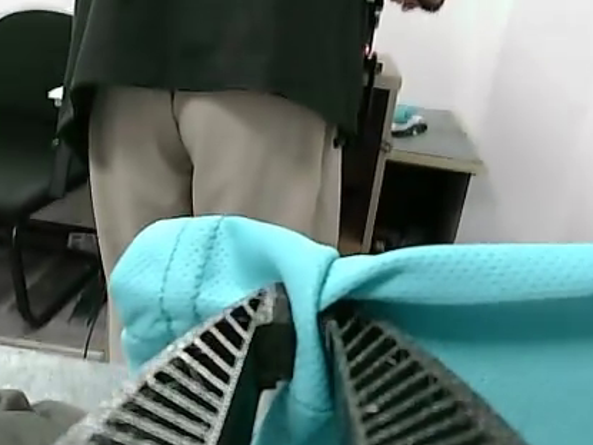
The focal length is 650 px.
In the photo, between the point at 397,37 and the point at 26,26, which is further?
the point at 26,26

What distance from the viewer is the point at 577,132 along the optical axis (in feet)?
4.345

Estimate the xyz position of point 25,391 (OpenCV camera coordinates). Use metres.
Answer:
(-0.262, 0.162, 0.654)

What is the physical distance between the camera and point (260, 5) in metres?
0.657

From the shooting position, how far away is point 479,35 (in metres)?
1.443

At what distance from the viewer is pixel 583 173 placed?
131.4cm

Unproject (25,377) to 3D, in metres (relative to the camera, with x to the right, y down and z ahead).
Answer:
(-0.270, 0.153, 0.671)

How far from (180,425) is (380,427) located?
1.08 inches

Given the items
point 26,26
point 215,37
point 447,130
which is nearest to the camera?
point 215,37

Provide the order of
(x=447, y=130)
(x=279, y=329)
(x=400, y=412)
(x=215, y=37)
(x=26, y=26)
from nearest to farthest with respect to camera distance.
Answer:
(x=400, y=412)
(x=279, y=329)
(x=215, y=37)
(x=447, y=130)
(x=26, y=26)

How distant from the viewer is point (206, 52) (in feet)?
2.232

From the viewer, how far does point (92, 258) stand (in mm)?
2066

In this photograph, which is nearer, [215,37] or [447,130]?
[215,37]

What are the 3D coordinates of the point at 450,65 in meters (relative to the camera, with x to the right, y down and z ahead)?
(0.357, -0.363, 1.474)

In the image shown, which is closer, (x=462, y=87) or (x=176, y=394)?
(x=176, y=394)

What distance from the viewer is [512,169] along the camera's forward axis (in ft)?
5.138

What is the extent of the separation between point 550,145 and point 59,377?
44.69 inches

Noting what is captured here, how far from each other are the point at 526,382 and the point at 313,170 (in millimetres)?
620

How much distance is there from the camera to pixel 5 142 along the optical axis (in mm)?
1825

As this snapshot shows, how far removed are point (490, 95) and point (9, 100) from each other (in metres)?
1.275

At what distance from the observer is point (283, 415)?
0.128 meters

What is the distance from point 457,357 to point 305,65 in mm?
588
